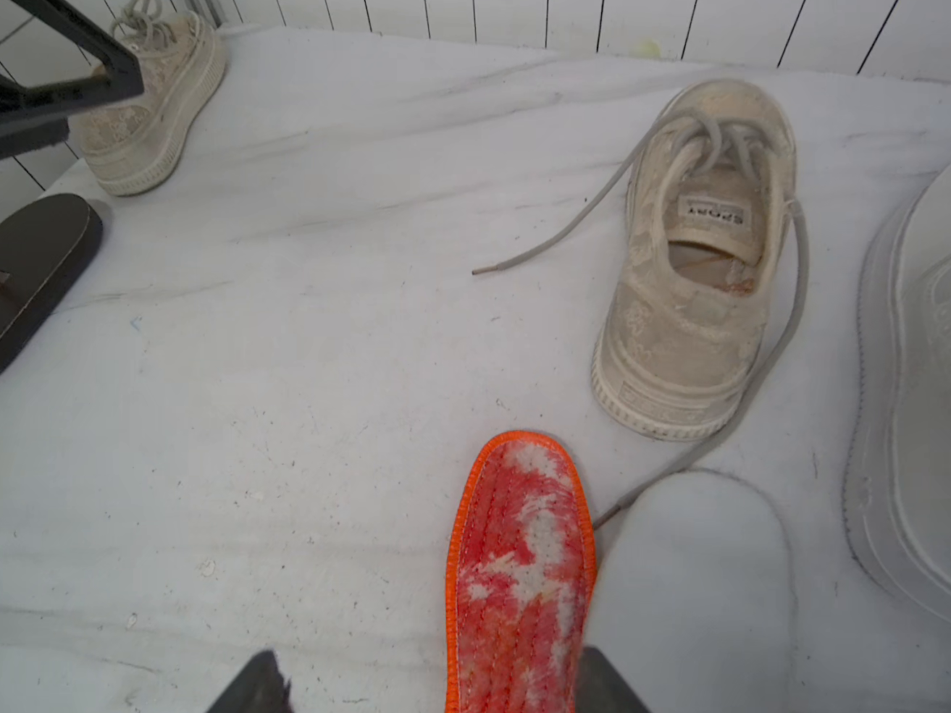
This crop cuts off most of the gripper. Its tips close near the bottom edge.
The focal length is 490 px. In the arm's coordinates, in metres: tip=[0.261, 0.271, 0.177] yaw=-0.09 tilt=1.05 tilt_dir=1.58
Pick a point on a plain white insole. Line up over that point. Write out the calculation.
Plain white insole: pixel (697, 605)
Where the gripper would land: (486, 711)
Error right in the picture ~ 0.103 m
Error up in the picture ~ 0.041 m
Picture right, in the arm's axes = (cos(yaw), sin(yaw)) = (cos(-0.09), sin(-0.09)) = (0.996, -0.090)
Picture up, in the arm's axes = (-sin(yaw), cos(yaw)) = (0.090, 0.996)
Move = error right * picture right + error up * picture up = 0.103 * (0.996, -0.090) + 0.041 * (0.090, 0.996) = (0.106, 0.032) m
New position = tip + move = (0.261, 0.271) + (0.106, 0.032) = (0.367, 0.303) m
Length of the move = sqrt(0.106**2 + 0.032**2) = 0.111 m
Lined up to begin with (within 0.02 m)? 0.111 >= 0.02, so no
